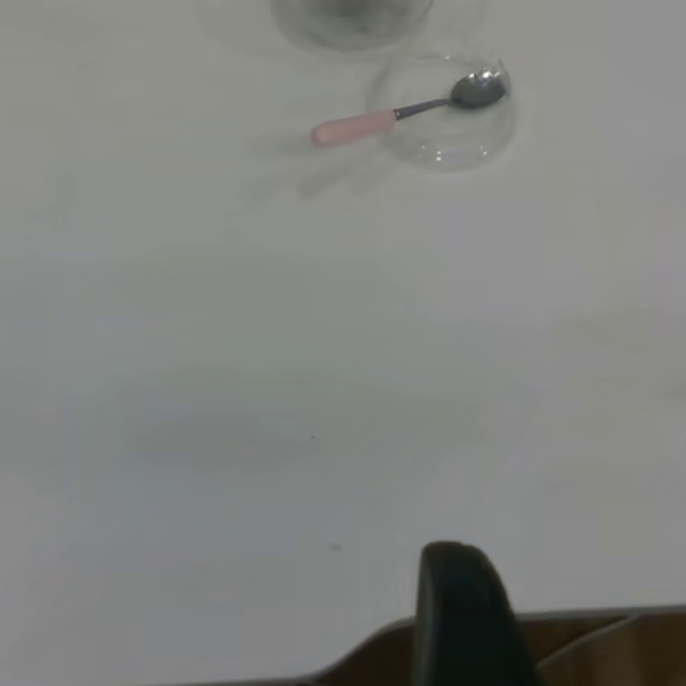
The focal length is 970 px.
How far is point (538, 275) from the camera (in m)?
0.540
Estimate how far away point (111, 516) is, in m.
0.478
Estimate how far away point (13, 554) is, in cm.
46.9
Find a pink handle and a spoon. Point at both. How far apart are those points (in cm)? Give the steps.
Pink handle: pixel (345, 130), depth ~ 58.0 cm
Spoon: pixel (482, 87), depth ~ 59.3 cm
Difference across the image ~ 8.9 cm
Depth difference = 59.3 - 58.0 = 1.3 cm
Straight-line distance = sqrt(difference across the image**2 + depth difference**2) = sqrt(8.9**2 + 1.3**2) = 9.0 cm
